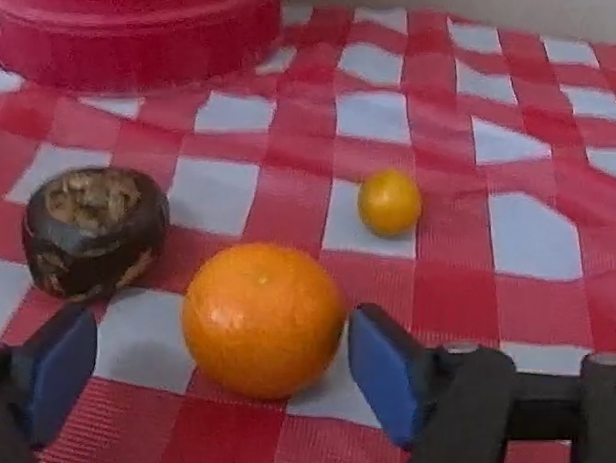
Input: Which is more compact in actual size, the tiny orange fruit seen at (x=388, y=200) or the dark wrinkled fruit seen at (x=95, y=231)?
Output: The tiny orange fruit
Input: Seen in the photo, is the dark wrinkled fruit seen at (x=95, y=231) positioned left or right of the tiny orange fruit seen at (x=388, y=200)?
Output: Left
